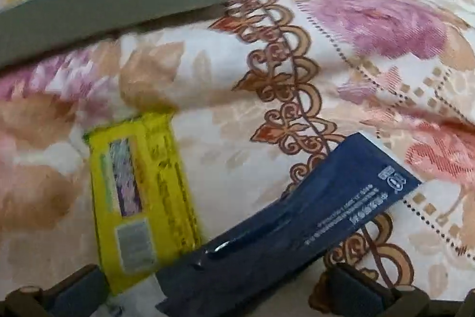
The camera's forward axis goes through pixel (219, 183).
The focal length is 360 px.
Query: Where in 3D space is the blue packet, relative to the camera? Use the camera axes x right, y down, z forward and give the answer in cm.
Result: (3.1, 1.6, 15.0)
Query: Along the camera axes (x right, y down, z forward), how far is the yellow bar from the camera in each direction? Give signed values in cm.
Result: (-3.5, 0.8, 17.1)
